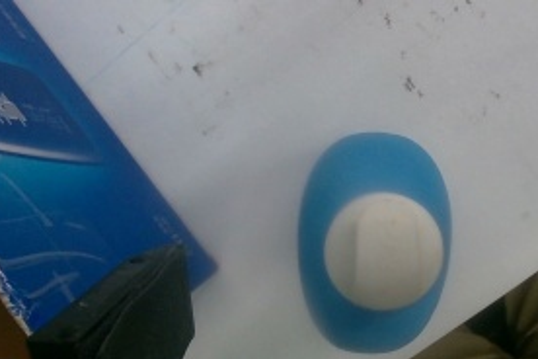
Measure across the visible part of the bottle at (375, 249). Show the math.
Physical span: about 7.8 cm
Opposite edges: (375, 133), (375, 352)
Span in pixels = 352 - 133 = 219 px
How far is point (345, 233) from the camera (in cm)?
11.2
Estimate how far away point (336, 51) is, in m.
0.29
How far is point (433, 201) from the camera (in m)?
0.13
